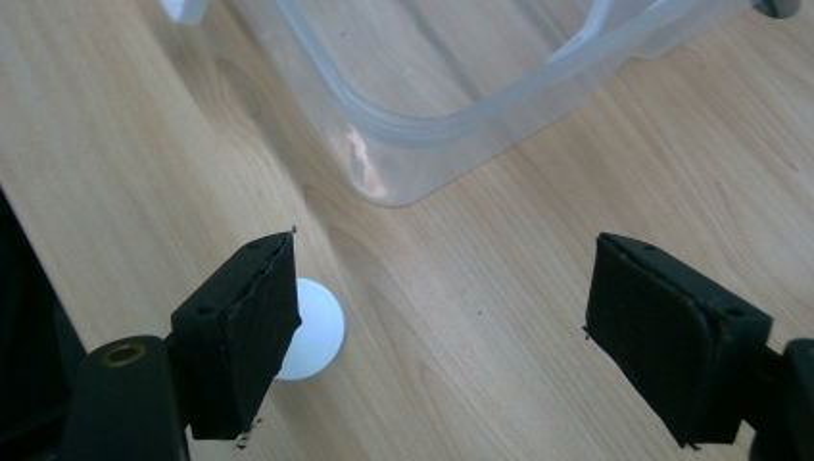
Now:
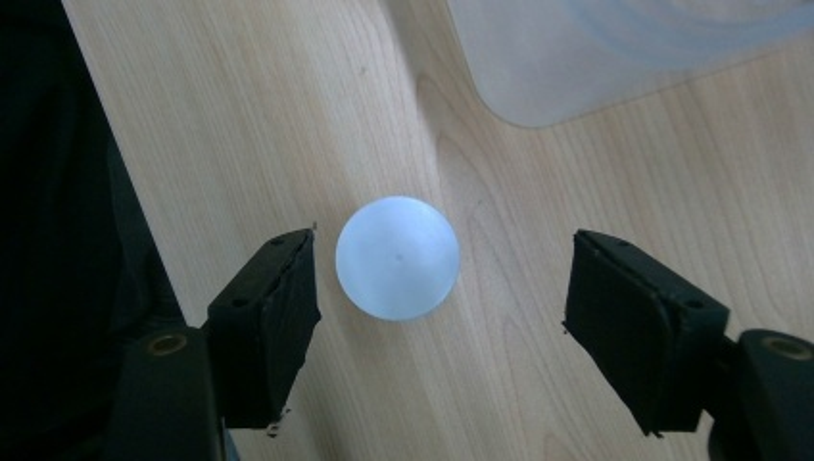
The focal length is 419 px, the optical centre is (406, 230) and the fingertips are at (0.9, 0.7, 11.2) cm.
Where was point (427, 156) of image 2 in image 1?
[323, 246]
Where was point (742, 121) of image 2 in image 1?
[564, 165]
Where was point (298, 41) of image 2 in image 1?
[203, 182]
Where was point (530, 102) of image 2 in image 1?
[395, 185]
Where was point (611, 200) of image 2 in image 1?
[482, 247]
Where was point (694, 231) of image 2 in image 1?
[556, 255]
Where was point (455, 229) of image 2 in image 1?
[357, 299]
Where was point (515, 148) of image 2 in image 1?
[394, 224]
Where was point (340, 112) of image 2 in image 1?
[246, 228]
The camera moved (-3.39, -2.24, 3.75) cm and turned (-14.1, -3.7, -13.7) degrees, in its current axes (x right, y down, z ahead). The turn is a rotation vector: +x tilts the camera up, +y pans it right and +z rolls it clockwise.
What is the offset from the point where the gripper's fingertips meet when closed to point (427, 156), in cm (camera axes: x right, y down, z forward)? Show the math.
In image 1: (323, 246)
Lens distortion: small
With the camera's turn undone = (323, 246) rotated by (14.1, 3.7, 13.7) degrees = (360, 125)
Parallax in x = 360 - 427 = -67 px
Pixels from centre = 360 - 406 = -46 px
Depth = (focal length × move right - pixels from centre × move ahead) / parallax = (419 × (-3.39) - (-46) × 3.75) / (-67) = (-1420.41 - (-172.5)) / (-67) = -1247.91 / (-67) = 18.6 cm
Right of the camera = (x - centre x) × depth / focal length = (427 - 406) × 18.6 / 419 = 0.9 cm
Down from the camera = (y - centre y) × depth / focal length = (156 - 230) × 18.6 / 419 = -3.3 cm
Offset = (right, down, depth) - fingertips = (0.9, -3.3, 18.6) - (0.9, 0.7, 11.2) = (0.0, -4.0, 7.4) cm
Between the fingers? no
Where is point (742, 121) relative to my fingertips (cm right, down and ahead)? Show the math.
In image 1: (564, 165)
Lens distortion: small
With the camera's turn undone = (564, 165) rotated by (14.1, 3.7, 13.7) degrees = (631, 98)
Parallax in x = 631 - 742 = -111 px
Pixels from centre = 631 - 406 = 225 px
Depth = (focal length × move right - pixels from centre × move ahead) / parallax = (419 × (-3.39) - 225 × 3.75) / (-111) = (-1420.41 - 843.75) / (-111) = -2264.16 / (-111) = 20.4 cm
Right of the camera = (x - centre x) × depth / focal length = (742 - 406) × 20.4 / 419 = 16.4 cm
Down from the camera = (y - centre y) × depth / focal length = (121 - 230) × 20.4 / 419 = -5.3 cm
Offset = (right, down, depth) - fingertips = (16.4, -5.3, 20.4) - (0.9, 0.7, 11.2) = (15.5, -6.0, 9.2) cm
Between the fingers? no
